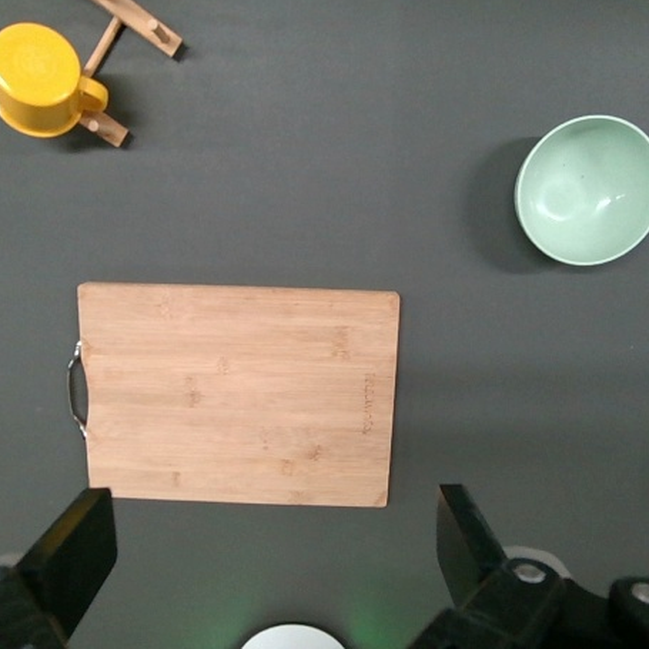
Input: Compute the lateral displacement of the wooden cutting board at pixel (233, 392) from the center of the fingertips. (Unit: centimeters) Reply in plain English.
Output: Should be 7.5 cm left.
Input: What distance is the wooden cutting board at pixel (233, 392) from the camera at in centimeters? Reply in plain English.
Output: About 58.9 cm.
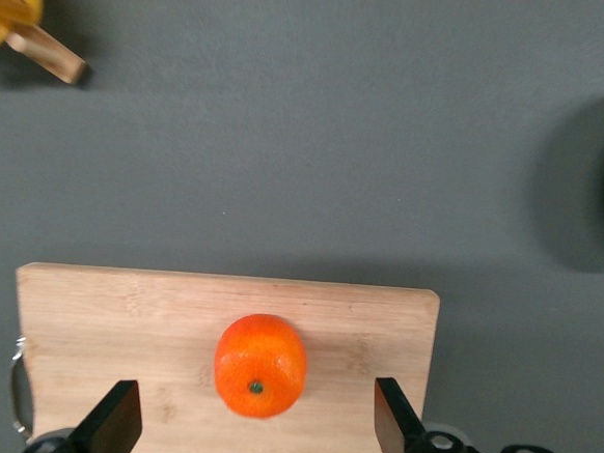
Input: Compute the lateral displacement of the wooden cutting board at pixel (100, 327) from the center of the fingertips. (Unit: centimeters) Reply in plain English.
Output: Should be 13.8 cm left.
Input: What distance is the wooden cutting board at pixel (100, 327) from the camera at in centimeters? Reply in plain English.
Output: About 32.2 cm.
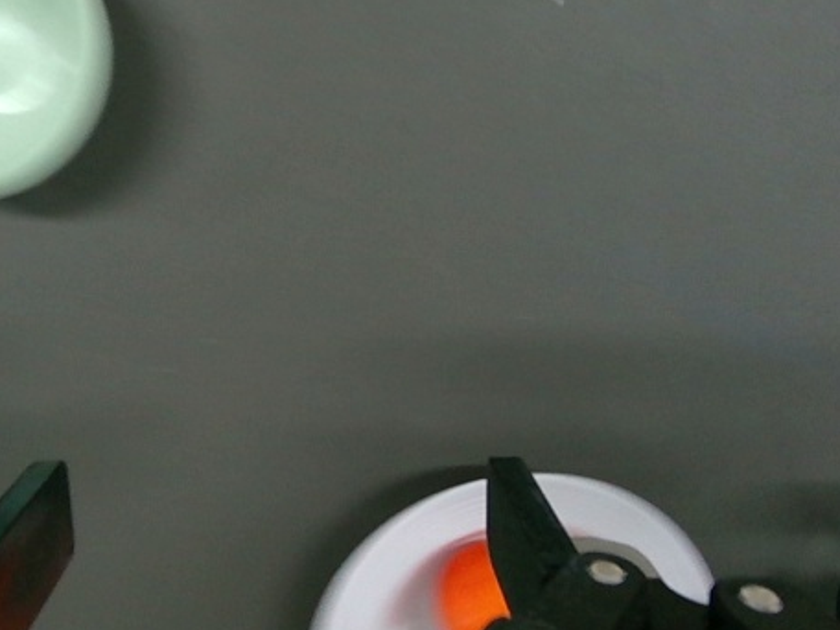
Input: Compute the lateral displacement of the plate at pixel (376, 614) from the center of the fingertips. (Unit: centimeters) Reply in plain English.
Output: Should be 3.8 cm right.
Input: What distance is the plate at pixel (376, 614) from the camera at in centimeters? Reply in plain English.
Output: About 38.7 cm.
